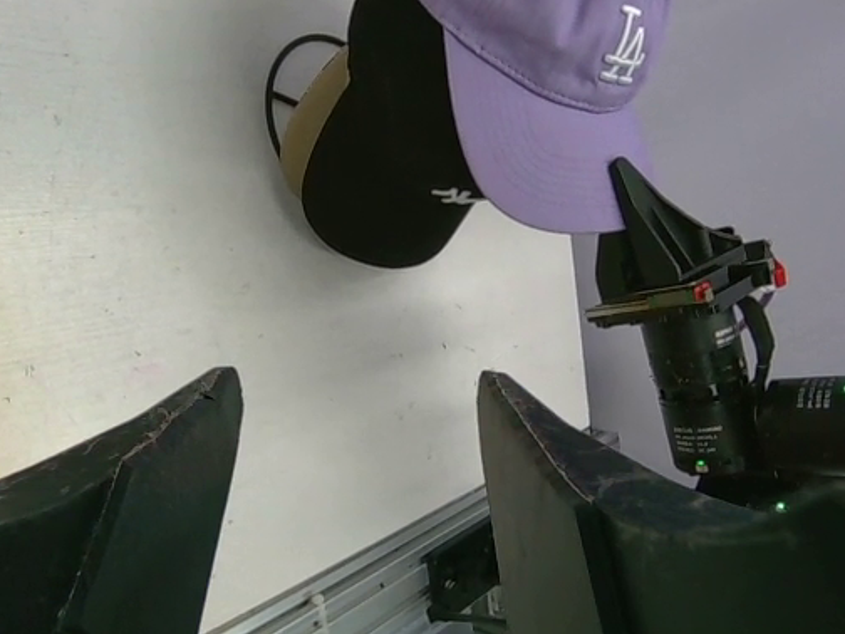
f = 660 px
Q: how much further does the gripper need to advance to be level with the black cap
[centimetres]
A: 27.2 centimeters
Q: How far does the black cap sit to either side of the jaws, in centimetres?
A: right: 0.8 centimeters
